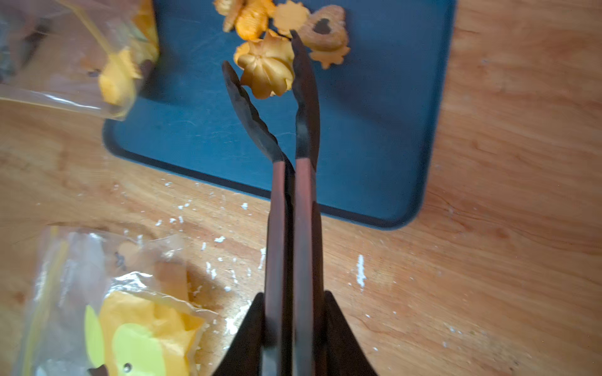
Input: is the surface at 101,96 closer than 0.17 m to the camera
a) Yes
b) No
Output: b)
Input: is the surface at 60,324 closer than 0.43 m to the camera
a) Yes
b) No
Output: a)
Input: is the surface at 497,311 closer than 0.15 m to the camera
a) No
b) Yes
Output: a)
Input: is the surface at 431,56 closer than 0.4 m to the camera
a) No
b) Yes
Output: b)
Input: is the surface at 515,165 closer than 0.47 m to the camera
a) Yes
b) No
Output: a)
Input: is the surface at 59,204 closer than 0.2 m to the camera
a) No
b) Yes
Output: a)
